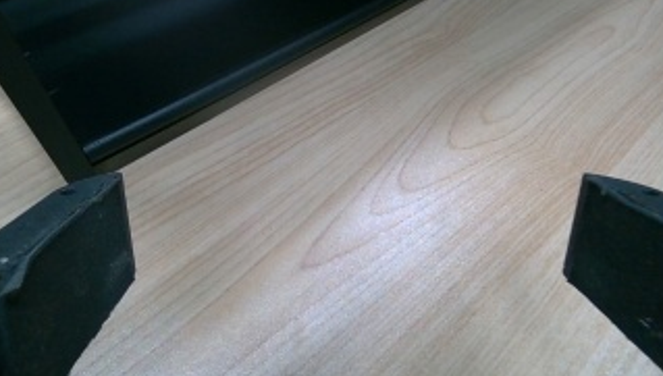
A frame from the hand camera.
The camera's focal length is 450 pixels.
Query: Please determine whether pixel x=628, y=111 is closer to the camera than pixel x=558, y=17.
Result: Yes
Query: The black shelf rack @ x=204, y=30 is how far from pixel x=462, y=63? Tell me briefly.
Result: Around 0.176 m.
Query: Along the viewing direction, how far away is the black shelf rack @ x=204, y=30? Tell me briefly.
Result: Depth: 0.309 m.
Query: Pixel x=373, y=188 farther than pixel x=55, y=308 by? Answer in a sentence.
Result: That's about 0.149 m.
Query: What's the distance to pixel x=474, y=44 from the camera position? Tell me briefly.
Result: Estimated at 0.301 m.
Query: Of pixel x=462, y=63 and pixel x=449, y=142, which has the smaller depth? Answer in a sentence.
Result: It's pixel x=449, y=142.
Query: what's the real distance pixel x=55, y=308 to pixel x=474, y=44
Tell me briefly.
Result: Just about 0.294 m.
